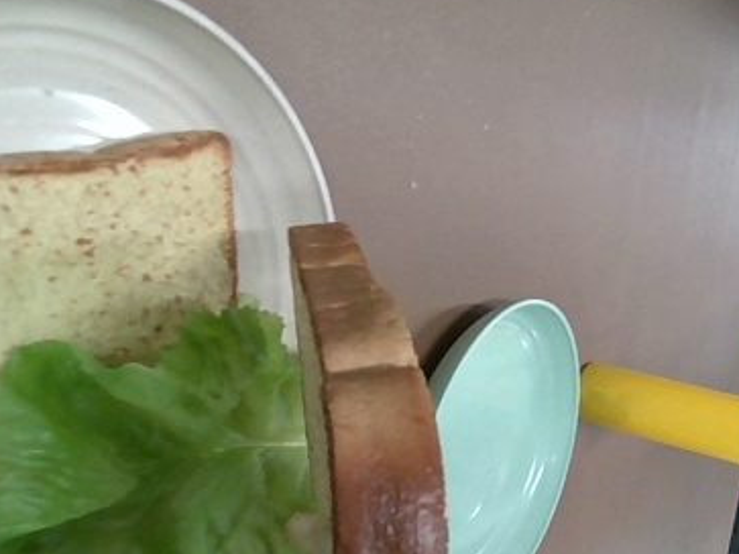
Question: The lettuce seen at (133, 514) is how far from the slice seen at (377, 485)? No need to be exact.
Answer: That's roughly 12 cm.

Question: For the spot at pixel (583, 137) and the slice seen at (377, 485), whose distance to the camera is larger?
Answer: That's the spot at pixel (583, 137).

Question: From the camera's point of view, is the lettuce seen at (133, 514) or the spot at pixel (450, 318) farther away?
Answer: The spot at pixel (450, 318) lies farther out.

